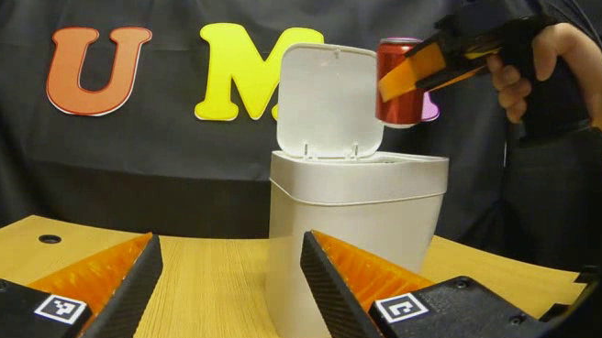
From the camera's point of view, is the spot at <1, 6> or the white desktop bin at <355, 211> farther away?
the spot at <1, 6>
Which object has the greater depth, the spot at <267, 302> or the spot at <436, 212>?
the spot at <267, 302>
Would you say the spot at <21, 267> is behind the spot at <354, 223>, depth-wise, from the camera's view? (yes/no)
yes
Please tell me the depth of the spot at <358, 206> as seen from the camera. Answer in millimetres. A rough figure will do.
255 mm
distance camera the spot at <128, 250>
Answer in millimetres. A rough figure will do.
115 mm
